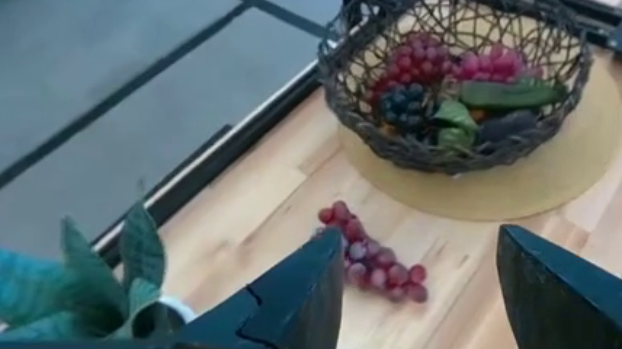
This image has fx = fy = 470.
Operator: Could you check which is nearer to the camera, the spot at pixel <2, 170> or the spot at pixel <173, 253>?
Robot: spot at pixel <173, 253>
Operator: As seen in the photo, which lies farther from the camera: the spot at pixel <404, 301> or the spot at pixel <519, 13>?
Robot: spot at pixel <519, 13>
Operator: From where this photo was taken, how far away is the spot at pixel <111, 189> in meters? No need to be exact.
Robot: 1.76
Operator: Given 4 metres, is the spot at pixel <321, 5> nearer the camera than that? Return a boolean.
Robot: True
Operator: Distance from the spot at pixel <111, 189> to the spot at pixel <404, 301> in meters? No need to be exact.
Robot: 1.51
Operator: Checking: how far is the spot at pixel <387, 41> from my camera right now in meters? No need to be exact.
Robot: 0.67
